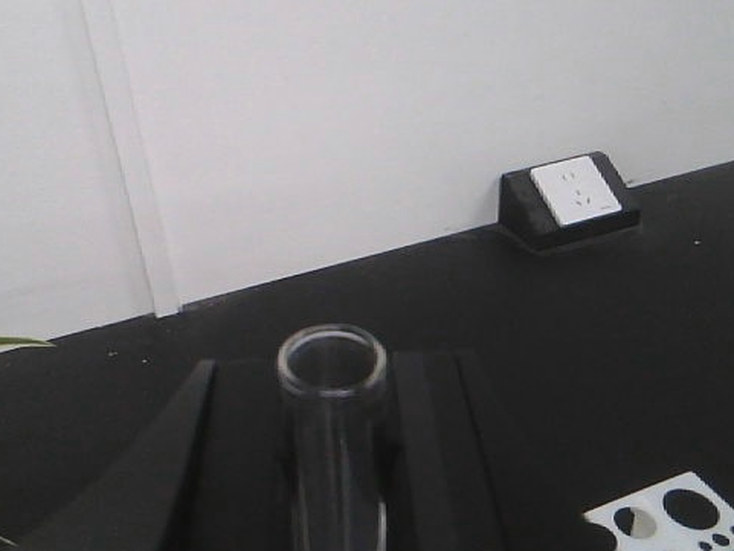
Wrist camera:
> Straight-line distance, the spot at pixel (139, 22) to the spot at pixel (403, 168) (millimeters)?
That's roughly 342 mm.
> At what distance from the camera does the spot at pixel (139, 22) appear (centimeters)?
That's 69.1 cm.
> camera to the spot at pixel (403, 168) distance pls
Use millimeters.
It's roughly 884 mm from the lens.
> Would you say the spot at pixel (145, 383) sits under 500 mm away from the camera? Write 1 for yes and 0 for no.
0
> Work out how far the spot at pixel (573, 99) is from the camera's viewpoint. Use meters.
About 0.929 m.
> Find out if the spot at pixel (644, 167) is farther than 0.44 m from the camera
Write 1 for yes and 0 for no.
1
